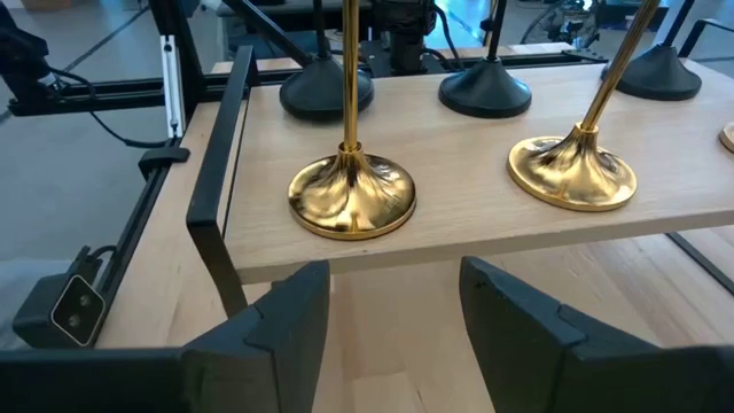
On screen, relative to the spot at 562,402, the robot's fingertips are higher.
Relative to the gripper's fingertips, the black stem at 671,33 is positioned 0.25 m to the right, 0.09 m up and 0.25 m forward.
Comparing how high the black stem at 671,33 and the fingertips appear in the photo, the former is higher.
